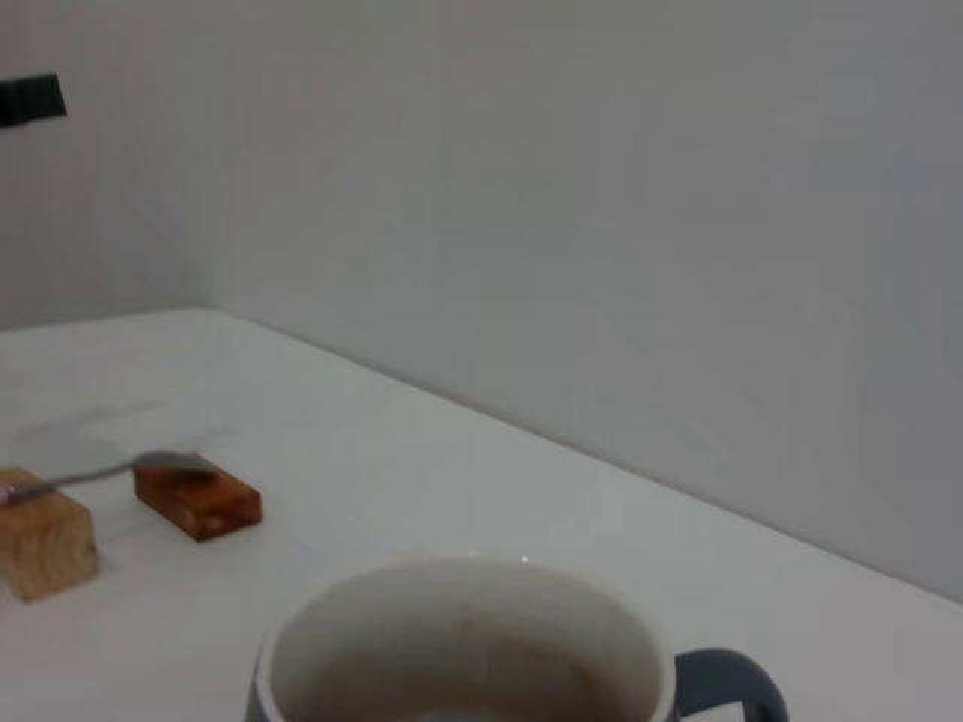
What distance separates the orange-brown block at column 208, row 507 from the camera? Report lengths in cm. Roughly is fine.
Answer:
About 40 centimeters.
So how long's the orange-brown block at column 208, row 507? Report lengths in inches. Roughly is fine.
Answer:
About 2 inches.
